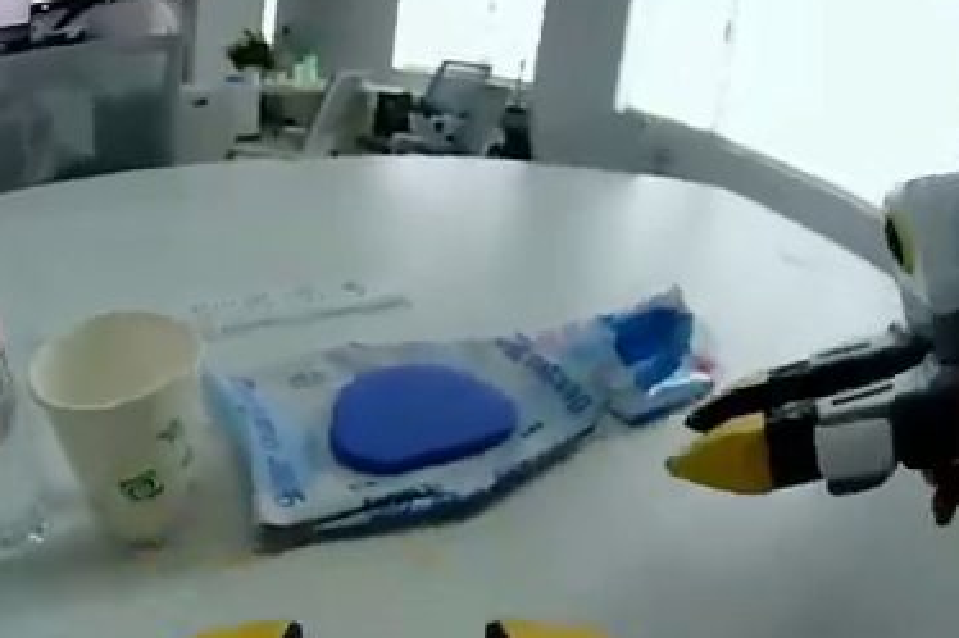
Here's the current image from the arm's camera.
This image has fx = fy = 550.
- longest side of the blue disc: 0.096 meters
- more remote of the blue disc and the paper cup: the blue disc
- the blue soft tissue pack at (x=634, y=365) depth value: 0.341 meters
